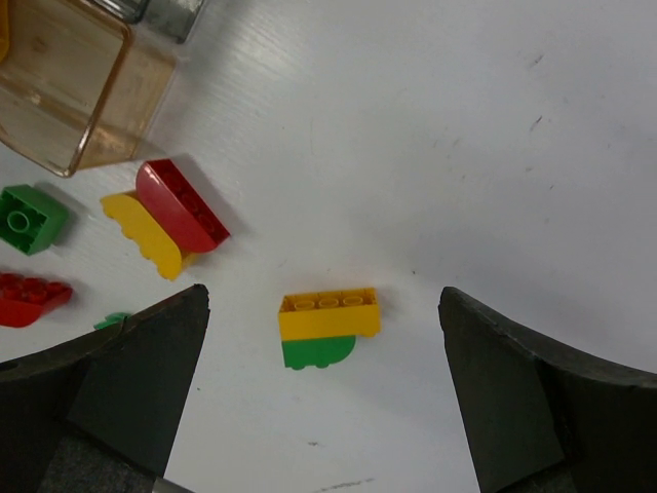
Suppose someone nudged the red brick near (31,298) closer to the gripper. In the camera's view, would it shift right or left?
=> right
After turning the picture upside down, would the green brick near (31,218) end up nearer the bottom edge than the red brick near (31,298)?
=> yes
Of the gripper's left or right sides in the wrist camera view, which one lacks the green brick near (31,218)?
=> right
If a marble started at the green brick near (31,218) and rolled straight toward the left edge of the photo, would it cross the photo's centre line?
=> no
